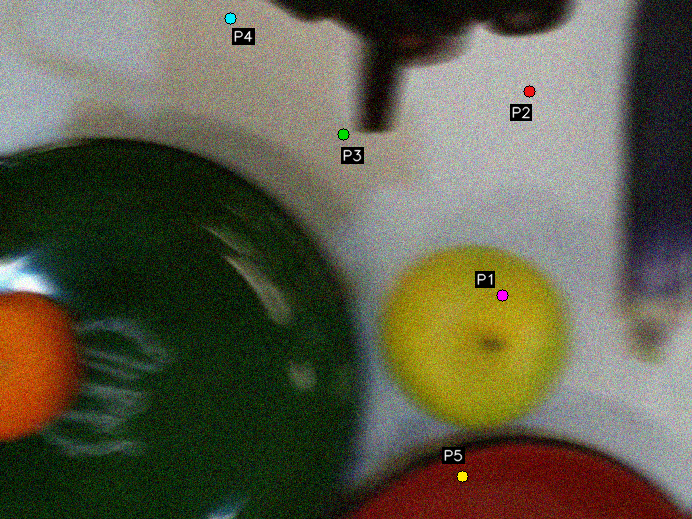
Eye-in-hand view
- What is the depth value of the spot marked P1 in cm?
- 36.5cm
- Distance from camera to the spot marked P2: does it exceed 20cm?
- yes
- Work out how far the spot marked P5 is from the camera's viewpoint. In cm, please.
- 41.5cm
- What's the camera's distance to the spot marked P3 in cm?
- 41.8cm
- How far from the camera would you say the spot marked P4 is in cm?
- 40.6cm
